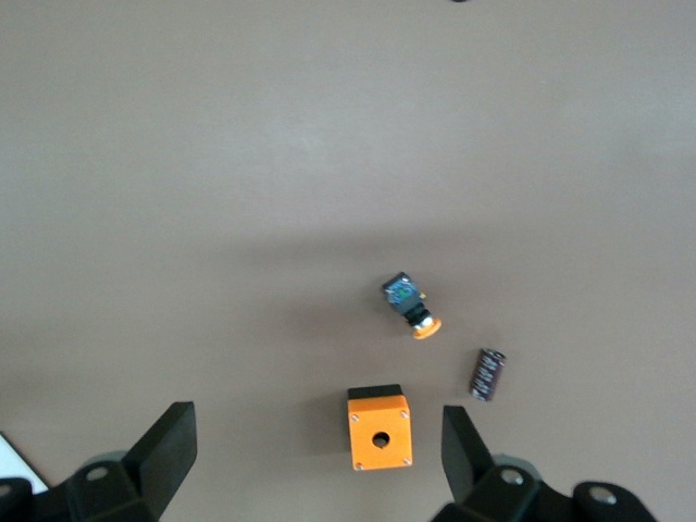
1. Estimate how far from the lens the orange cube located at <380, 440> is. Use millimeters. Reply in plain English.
512 mm or so.
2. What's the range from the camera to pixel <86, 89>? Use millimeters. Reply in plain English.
479 mm from the camera.
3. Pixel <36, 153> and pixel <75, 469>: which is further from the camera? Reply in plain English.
Pixel <75, 469> is further.
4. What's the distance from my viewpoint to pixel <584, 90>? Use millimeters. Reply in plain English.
I'd estimate 497 mm.
